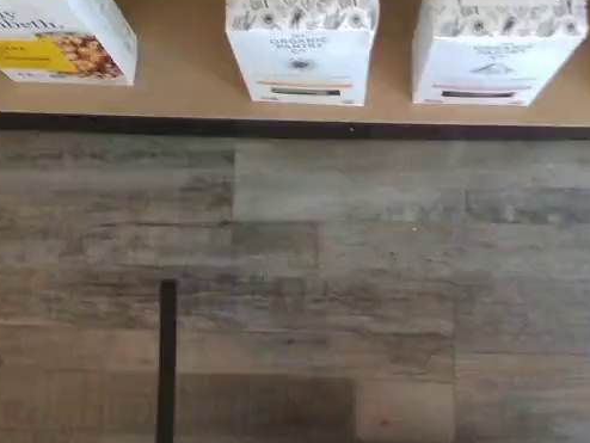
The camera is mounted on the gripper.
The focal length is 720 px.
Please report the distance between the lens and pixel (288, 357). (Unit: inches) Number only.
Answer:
31.2
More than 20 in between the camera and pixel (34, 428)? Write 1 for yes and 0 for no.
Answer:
1
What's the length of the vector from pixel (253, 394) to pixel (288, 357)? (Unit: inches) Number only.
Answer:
2.2
